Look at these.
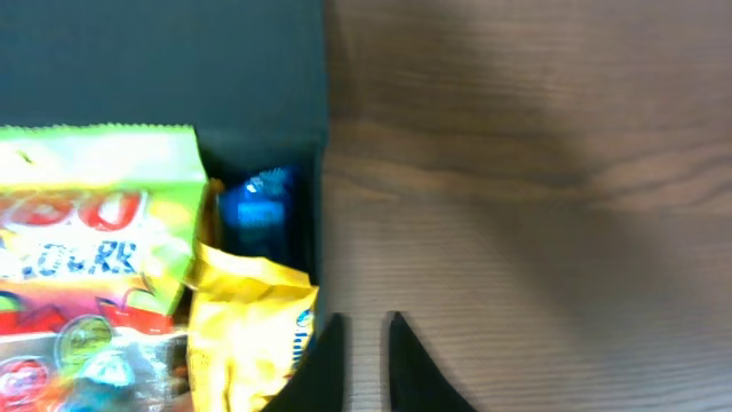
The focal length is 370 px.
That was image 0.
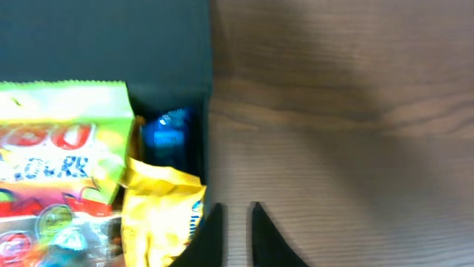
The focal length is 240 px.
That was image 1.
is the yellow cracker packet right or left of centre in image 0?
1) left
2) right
1
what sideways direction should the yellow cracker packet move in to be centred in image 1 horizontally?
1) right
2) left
1
